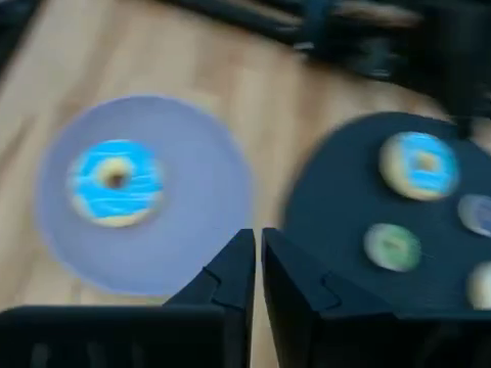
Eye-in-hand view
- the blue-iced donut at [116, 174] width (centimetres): 7.8
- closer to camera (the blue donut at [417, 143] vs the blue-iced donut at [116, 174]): blue-iced donut
